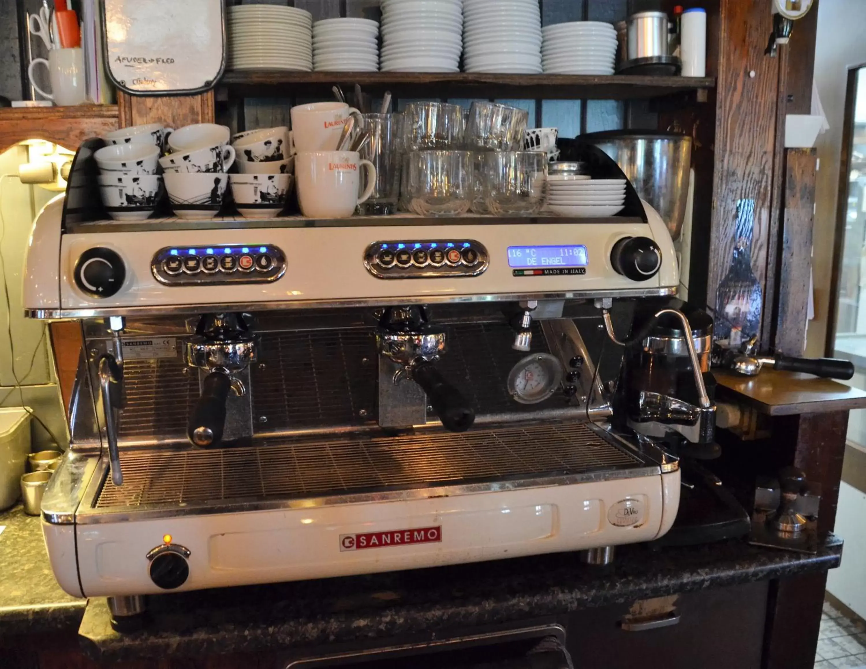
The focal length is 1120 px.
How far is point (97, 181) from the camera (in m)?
1.416
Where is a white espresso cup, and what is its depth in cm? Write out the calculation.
Pixel: (332, 183)
Edge pixels: (297, 187), (375, 177)
Size in the image = sqrt((375 - 297)^2 + (187 - 177)^2) = 79 px
Real size: about 9.9 cm
Distance = focal length * real size / size in the image = 1120 * 9.9 / 79 = 140.4 cm
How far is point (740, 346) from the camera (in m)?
1.851
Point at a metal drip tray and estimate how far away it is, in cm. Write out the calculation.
Pixel: (366, 466)
Edge pixels: (102, 488), (656, 466)
Size in the image = sqrt((656 - 102)^2 + (488 - 466)^2) = 554 px
Real size: about 69.8 cm
Distance = focal length * real size / size in the image = 1120 * 69.8 / 554 = 141.1 cm
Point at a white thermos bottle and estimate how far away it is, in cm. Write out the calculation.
Pixel: (694, 42)
Edge pixels: (694, 9), (694, 75)
Size in the image = 75 - 9 = 66 px
Real size: about 10.5 cm
Distance = focal length * real size / size in the image = 1120 * 10.5 / 66 = 178.2 cm
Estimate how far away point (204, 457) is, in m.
1.438
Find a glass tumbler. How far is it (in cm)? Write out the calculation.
Pixel: (384, 161)
Edge pixels: (381, 214), (384, 113)
Size in the image = sqrt((384 - 381)^2 + (214 - 113)^2) = 101 px
Real size: about 13.8 cm
Distance = focal length * real size / size in the image = 1120 * 13.8 / 101 = 153.0 cm
